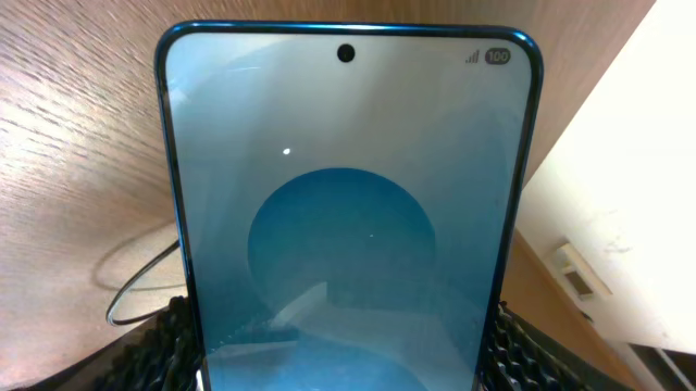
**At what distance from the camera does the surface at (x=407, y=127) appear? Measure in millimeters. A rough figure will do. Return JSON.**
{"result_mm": 73}

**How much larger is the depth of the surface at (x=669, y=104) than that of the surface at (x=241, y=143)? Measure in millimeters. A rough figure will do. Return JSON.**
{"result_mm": 276}

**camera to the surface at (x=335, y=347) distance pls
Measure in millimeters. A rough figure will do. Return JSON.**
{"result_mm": 93}

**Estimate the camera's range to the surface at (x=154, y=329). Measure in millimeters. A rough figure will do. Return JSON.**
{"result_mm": 75}

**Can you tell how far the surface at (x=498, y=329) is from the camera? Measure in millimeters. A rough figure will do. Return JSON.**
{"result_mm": 86}

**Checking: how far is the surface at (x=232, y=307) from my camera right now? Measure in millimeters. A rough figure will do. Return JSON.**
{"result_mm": 88}

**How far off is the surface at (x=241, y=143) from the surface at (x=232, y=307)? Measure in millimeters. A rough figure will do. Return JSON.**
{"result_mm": 42}

